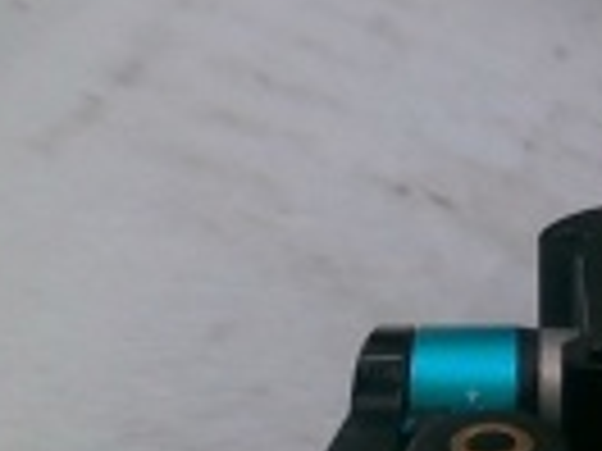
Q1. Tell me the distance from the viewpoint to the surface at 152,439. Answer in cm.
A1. 14.2 centimeters

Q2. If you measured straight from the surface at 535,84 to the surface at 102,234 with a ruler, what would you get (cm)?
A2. 8.3 centimeters

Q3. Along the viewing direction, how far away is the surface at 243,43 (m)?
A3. 0.198 meters

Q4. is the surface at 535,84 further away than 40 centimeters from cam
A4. no

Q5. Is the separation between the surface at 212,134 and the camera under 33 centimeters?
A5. yes

